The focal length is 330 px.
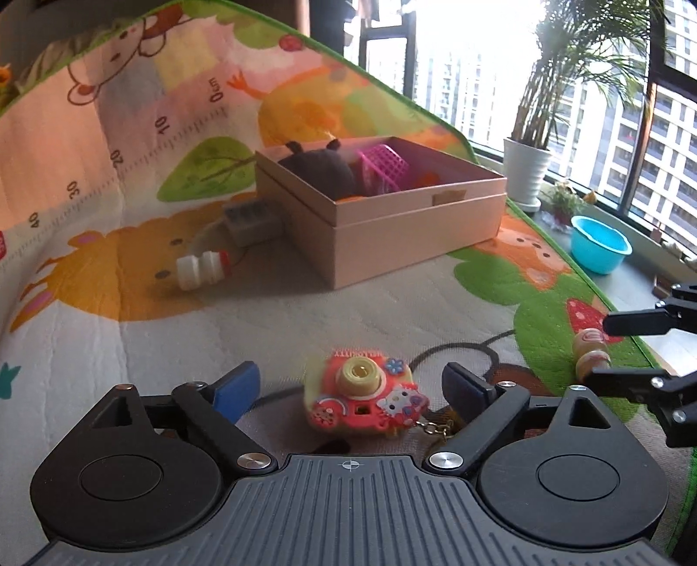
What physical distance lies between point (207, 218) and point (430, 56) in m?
2.80

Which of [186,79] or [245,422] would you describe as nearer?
[245,422]

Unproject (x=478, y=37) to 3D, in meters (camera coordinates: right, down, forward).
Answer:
(1.021, -1.968, 1.843)

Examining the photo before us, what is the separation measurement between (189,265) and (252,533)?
21.4 centimetres

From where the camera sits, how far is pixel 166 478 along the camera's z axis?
0.162 ft

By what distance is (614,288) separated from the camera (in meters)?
1.14

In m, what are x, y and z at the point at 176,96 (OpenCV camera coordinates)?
(-0.274, -0.304, 0.400)

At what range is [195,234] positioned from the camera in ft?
1.00

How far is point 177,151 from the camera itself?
0.43 m

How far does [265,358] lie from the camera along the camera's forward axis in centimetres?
18.5

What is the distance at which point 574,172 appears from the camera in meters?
1.74

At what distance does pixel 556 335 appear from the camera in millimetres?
202

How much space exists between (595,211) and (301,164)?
1890 millimetres

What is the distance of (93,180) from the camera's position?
1.305ft

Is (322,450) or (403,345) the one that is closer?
(322,450)

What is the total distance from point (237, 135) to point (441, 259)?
368 mm

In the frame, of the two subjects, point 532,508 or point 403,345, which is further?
point 403,345
